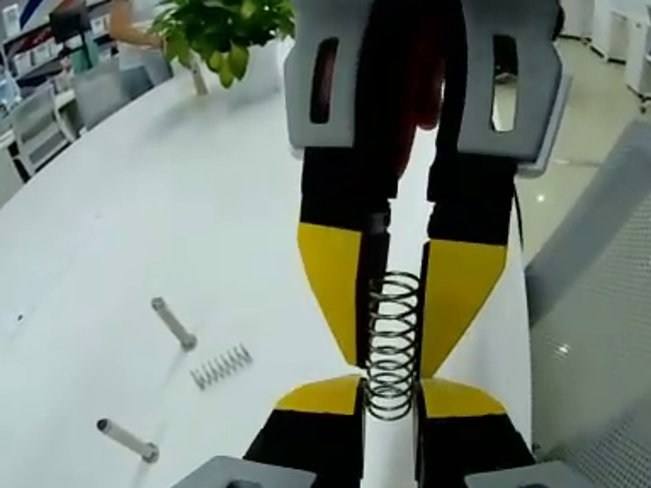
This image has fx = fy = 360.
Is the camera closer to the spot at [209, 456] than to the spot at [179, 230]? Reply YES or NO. YES
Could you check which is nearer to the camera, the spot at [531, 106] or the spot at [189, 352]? the spot at [531, 106]
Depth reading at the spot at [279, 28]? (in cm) 67.4 cm from the camera.
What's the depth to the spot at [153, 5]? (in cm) It's roughly 108.2 cm from the lens.
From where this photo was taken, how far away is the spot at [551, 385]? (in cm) It's 22.0 cm away.
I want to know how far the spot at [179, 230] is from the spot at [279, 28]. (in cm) I get 51.2 cm.
